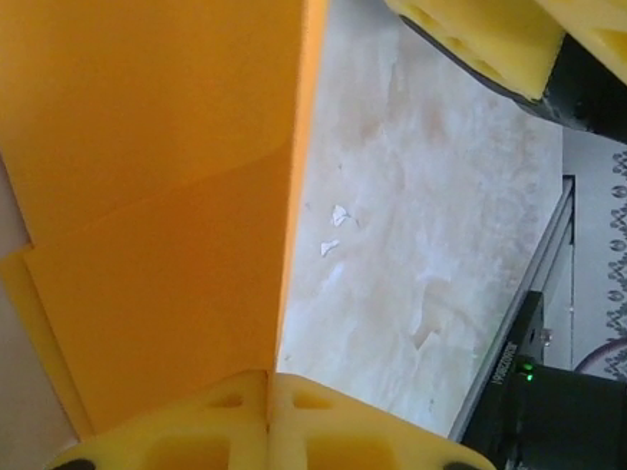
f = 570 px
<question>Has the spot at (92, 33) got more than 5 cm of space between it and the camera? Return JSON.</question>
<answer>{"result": true}</answer>
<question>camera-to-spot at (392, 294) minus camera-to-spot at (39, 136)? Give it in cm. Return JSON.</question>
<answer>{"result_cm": 13.3}</answer>
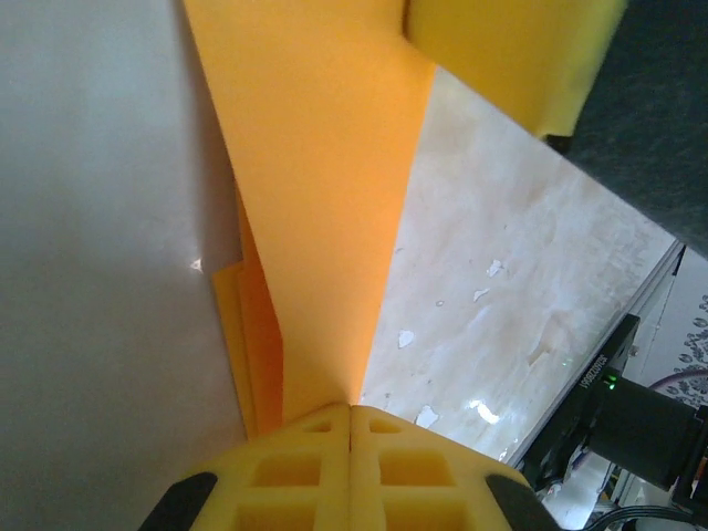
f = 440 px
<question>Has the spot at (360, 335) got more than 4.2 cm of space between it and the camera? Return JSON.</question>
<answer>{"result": true}</answer>
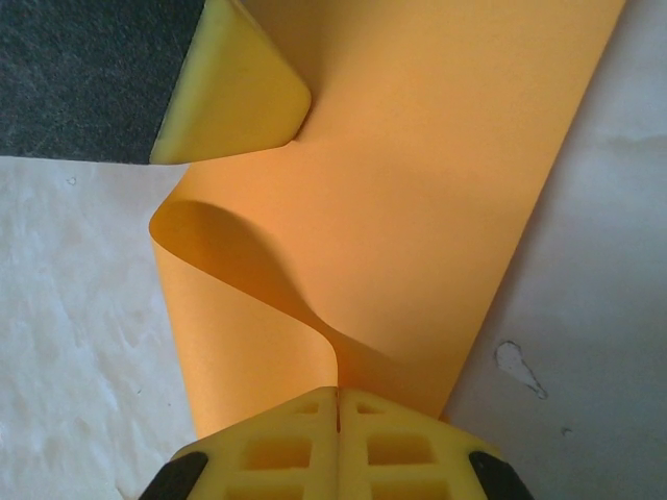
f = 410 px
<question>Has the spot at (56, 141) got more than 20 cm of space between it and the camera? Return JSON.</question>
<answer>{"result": false}</answer>
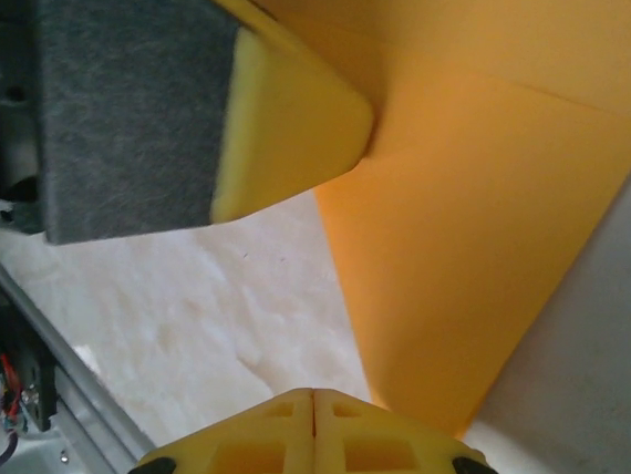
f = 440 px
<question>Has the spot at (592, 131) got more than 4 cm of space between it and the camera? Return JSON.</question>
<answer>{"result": true}</answer>
